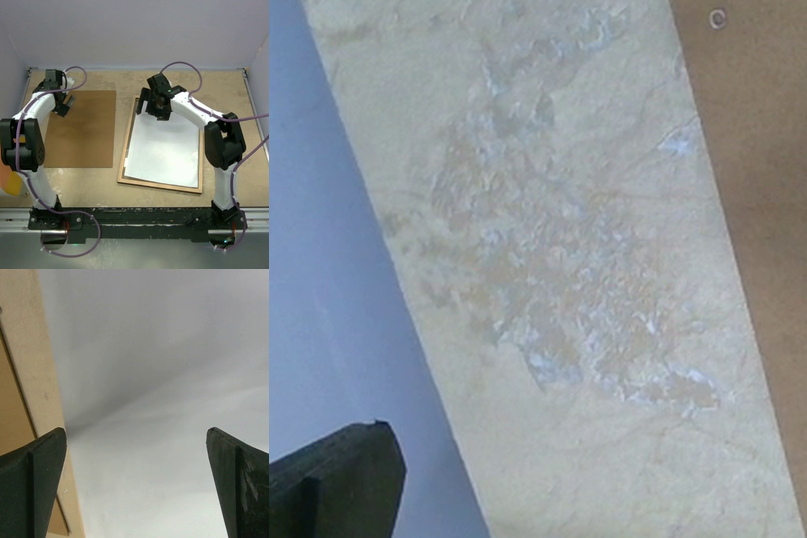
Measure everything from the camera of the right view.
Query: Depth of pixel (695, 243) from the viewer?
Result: Maybe 0.228m.
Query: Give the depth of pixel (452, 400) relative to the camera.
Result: Depth: 0.319m.
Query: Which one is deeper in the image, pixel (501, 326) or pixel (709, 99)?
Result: Pixel (501, 326) is farther.
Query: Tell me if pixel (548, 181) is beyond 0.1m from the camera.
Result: Yep
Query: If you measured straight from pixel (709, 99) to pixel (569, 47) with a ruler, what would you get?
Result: Close to 0.045m.
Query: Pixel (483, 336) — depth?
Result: Roughly 0.298m.
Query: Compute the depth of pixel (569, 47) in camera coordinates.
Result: Looks like 0.235m.
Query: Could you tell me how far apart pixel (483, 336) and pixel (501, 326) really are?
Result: Around 0.010m, point to point.
